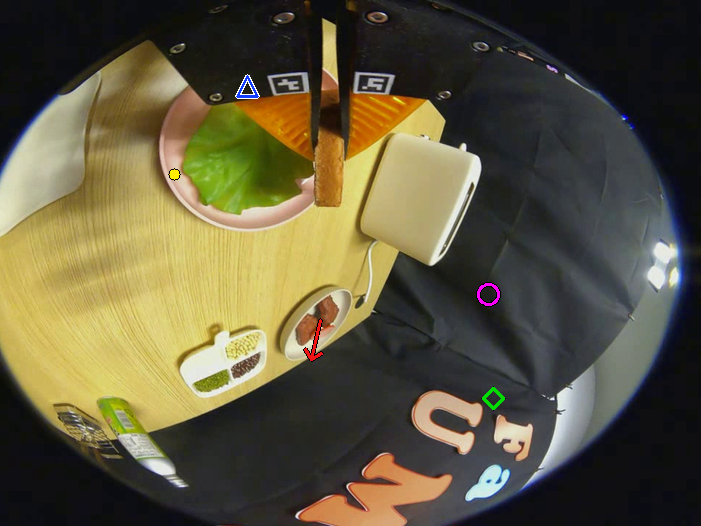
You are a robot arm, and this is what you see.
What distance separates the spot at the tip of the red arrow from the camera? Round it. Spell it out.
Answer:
Thirty inches.
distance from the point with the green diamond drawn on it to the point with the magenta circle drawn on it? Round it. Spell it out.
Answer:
Twenty-three inches.
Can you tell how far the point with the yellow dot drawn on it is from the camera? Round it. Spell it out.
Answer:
Five inches.
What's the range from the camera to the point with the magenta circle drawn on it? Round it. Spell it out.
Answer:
Thirty-eight inches.
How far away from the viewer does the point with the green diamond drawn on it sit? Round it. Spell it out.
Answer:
Thirty inches.
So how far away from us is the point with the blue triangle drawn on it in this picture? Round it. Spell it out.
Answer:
Two inches.
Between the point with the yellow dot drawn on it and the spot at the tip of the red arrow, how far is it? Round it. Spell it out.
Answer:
Thirty-one inches.
